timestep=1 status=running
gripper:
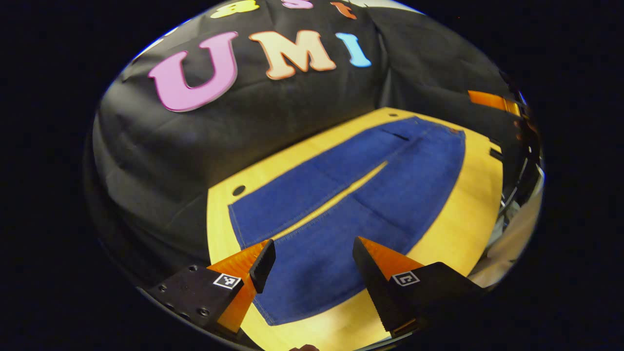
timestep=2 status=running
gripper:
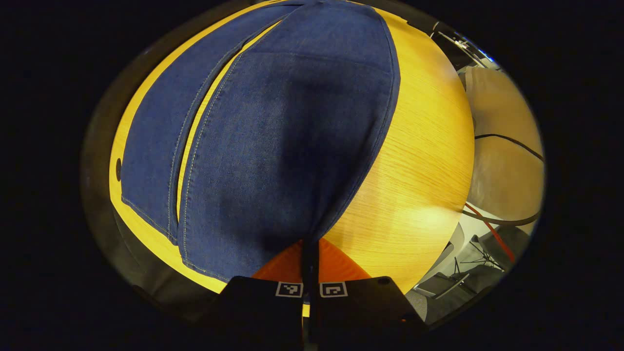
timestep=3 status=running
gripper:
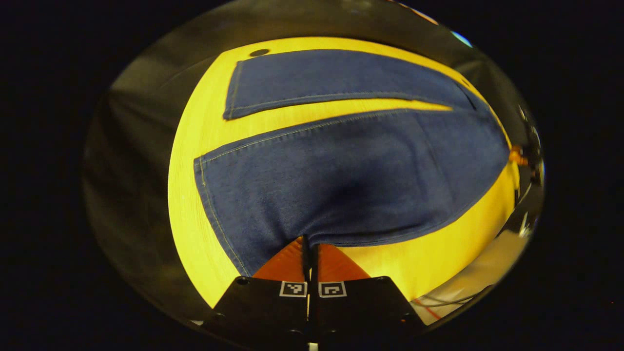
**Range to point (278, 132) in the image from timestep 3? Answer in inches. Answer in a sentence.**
Seen from the camera, point (278, 132) in the image from timestep 3 lies at a depth of 7.0 inches.

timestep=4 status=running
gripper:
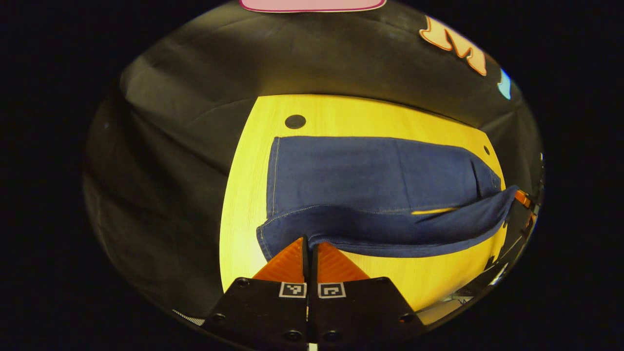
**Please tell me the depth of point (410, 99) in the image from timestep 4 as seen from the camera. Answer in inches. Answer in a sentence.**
From where the picture was taken, point (410, 99) in the image from timestep 4 is about 15.0 inches away.

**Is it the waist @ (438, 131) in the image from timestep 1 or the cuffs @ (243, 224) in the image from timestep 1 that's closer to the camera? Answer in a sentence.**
Between the waist @ (438, 131) in the image from timestep 1 and the cuffs @ (243, 224) in the image from timestep 1, the one closer to the camera is the cuffs.

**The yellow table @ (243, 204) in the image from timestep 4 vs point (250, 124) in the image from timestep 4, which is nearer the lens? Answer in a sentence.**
Of the yellow table @ (243, 204) in the image from timestep 4 and point (250, 124) in the image from timestep 4, nearest the camera position is the yellow table @ (243, 204) in the image from timestep 4.

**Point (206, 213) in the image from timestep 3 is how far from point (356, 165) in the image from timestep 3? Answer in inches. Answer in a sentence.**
A string stretched from point (356, 165) in the image from timestep 3 to point (206, 213) in the image from timestep 3 would measure 7.4 inches.

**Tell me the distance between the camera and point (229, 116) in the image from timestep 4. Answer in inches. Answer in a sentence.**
Relative to the camera, point (229, 116) in the image from timestep 4 sits at a depth of 18.0 inches.

